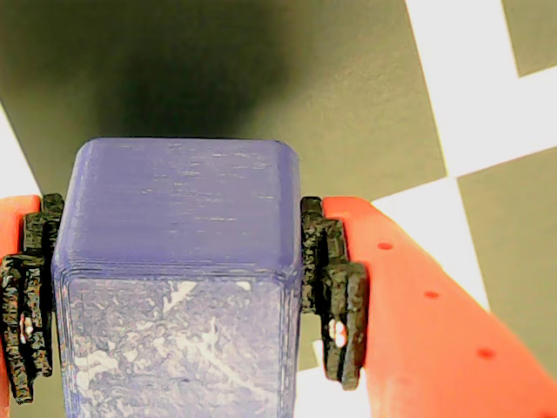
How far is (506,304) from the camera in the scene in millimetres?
197

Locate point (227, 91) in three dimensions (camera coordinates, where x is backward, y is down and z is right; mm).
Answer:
(-164, -33, -21)

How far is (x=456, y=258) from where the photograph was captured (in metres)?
0.189

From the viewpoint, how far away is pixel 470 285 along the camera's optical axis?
193 millimetres

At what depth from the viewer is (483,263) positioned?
190 millimetres

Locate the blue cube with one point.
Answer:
[178, 288]

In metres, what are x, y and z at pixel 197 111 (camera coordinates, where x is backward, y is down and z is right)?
(-0.166, -0.027, -0.029)

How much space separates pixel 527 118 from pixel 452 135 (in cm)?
2.5

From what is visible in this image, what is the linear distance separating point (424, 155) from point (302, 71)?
0.046 m

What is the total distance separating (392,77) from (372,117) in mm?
13

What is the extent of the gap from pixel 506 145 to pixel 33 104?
0.144m

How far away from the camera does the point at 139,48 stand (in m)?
0.158

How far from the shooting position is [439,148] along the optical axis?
0.576 ft

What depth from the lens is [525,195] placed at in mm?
184

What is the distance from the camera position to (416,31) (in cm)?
16.3
